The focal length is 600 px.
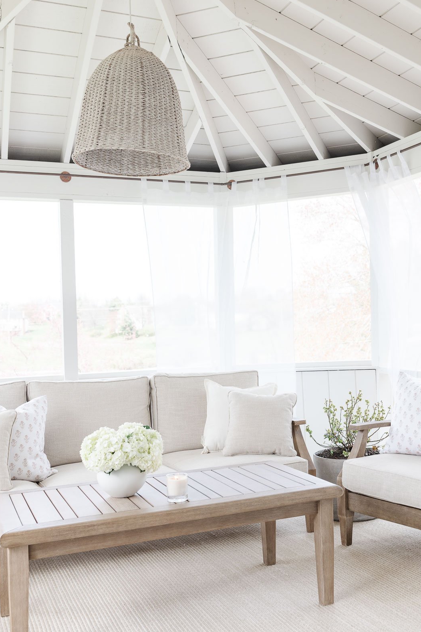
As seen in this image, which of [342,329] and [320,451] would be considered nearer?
[320,451]

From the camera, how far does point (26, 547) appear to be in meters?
2.13

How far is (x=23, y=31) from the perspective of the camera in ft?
11.1

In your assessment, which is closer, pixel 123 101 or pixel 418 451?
pixel 123 101

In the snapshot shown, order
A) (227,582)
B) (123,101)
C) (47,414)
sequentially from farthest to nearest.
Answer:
1. (47,414)
2. (227,582)
3. (123,101)

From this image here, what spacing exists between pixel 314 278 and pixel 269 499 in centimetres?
283

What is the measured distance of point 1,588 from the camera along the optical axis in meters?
2.52

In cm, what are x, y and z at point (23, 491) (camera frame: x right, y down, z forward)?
(-83, 78, 267)

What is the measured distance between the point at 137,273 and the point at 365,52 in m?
2.39

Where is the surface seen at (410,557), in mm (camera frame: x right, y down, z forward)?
(999, 1206, 3036)

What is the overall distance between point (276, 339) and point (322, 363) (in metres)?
0.48

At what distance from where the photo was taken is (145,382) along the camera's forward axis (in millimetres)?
3897

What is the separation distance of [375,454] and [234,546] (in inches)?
36.9

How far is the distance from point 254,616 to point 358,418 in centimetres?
166

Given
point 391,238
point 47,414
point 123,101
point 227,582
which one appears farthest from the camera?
point 391,238

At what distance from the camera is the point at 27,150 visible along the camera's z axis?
447 centimetres

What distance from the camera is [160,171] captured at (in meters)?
2.78

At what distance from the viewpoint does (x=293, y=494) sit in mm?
2524

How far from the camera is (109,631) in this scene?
2.41m

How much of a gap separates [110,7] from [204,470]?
255 cm

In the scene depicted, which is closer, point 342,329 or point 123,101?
point 123,101

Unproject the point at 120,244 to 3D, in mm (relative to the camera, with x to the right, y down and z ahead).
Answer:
(-732, -578, 4867)

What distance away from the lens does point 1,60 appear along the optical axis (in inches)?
142
